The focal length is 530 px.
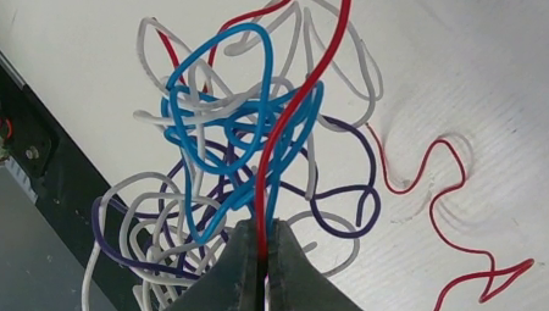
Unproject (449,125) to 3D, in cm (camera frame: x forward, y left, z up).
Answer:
(29.3, -9.7, 1.7)

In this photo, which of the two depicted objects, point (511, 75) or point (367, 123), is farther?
point (367, 123)

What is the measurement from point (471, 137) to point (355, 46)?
0.083m

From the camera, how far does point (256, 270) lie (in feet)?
0.349

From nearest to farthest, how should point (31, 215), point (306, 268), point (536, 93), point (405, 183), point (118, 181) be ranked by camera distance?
point (306, 268)
point (536, 93)
point (405, 183)
point (118, 181)
point (31, 215)

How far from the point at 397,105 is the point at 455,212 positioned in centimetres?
7.2

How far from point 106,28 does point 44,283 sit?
37.4 centimetres

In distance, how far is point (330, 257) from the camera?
372mm

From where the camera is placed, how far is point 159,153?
0.437m

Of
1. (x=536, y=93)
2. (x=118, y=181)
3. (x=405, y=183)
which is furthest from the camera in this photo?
(x=118, y=181)

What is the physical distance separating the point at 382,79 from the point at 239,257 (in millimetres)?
217

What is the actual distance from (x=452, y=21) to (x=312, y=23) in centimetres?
8.2

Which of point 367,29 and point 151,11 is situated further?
point 151,11

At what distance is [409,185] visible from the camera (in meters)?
0.318

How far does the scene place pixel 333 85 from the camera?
12.78 inches

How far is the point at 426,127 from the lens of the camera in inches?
11.81

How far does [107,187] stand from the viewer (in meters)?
0.494

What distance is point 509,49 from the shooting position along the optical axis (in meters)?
0.263

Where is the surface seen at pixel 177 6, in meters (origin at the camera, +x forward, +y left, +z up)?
(0.372, 0.068, 0.105)

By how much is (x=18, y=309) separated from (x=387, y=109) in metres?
0.632

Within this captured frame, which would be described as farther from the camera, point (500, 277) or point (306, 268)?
point (500, 277)

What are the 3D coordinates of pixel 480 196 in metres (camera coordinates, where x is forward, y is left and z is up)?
(0.296, -0.116, -0.023)

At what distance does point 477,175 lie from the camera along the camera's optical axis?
0.293 meters
